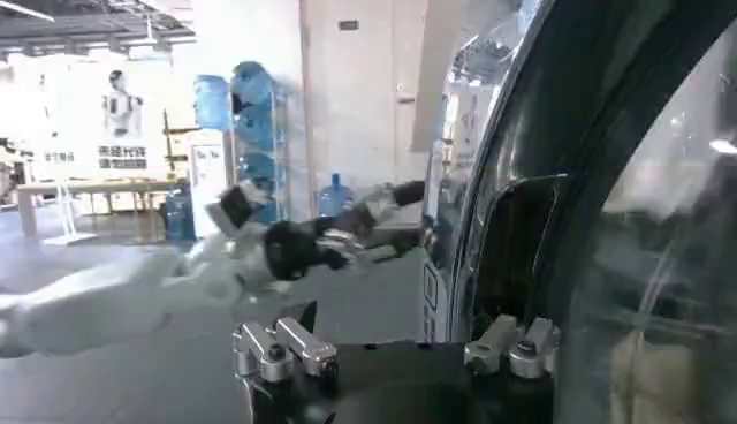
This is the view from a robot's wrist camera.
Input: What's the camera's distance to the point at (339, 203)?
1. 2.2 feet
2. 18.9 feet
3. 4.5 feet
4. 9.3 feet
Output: 4
